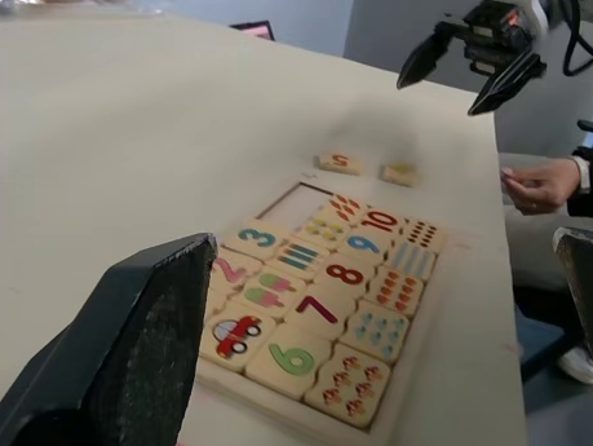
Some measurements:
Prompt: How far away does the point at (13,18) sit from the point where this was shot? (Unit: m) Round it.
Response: Approximately 0.65 meters.

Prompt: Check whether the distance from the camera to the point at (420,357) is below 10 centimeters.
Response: No

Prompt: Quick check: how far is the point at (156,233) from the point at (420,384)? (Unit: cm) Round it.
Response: They're about 17 centimeters apart.

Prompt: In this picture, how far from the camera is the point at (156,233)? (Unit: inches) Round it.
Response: Approximately 12 inches.

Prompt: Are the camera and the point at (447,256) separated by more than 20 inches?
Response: No

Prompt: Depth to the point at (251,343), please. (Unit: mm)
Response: It's roughly 230 millimeters from the lens.

